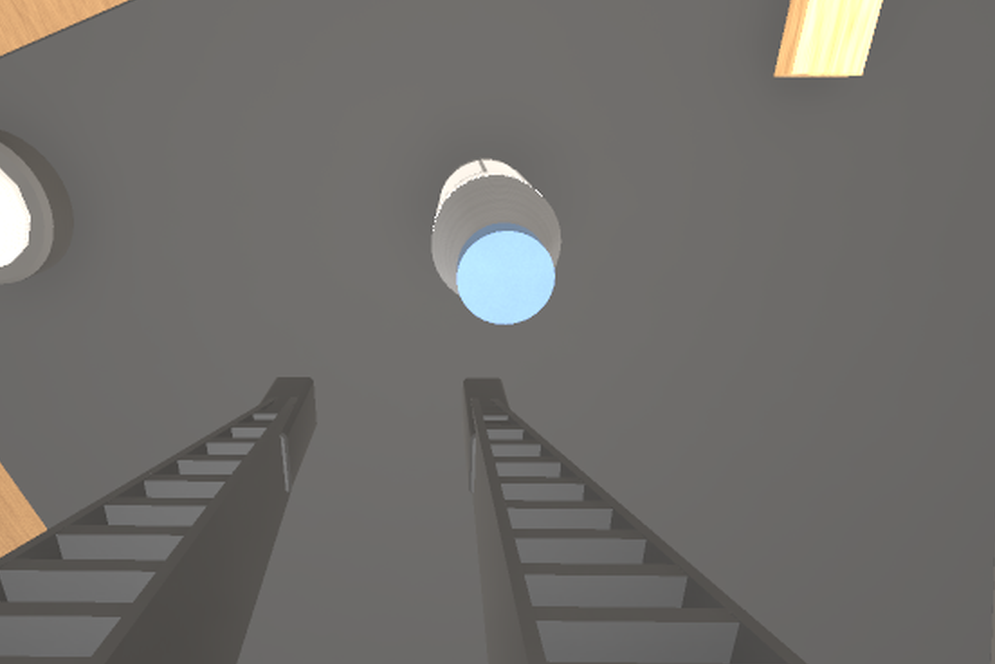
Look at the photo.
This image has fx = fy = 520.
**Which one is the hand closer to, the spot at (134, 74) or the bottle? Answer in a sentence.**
The answer is the bottle.

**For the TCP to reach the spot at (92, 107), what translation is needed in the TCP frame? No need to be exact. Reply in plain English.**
To get to the spot at (92, 107): 18 cm to the left, 8 cm up and 20 cm forward.

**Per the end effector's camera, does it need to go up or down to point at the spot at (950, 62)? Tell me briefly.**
Up, in its own frame.

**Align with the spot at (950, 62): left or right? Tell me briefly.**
Easy: right.

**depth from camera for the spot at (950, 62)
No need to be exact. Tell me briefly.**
Approximately 26 cm.

